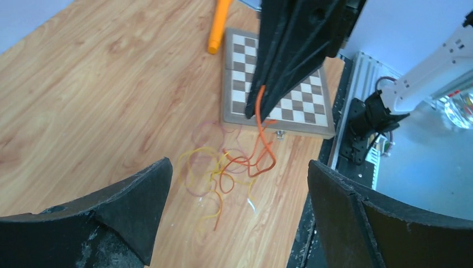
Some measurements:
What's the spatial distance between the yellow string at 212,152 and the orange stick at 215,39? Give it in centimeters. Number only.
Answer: 30.0
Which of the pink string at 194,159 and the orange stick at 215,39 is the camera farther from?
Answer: orange stick
